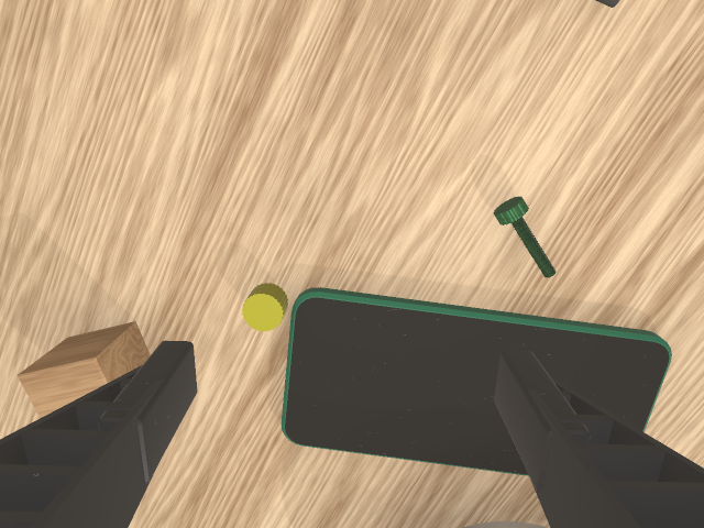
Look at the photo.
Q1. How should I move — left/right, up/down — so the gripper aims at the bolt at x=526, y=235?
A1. 68 mm to the right; 11 mm up

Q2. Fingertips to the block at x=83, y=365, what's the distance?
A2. 122 mm

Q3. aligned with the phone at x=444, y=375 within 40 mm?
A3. nope

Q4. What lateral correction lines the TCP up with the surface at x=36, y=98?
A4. 120 mm to the left

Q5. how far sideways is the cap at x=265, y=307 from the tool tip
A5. 34 mm to the left

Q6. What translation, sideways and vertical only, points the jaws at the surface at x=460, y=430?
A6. 49 mm to the right; 78 mm down

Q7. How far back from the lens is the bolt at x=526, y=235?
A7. 183 mm

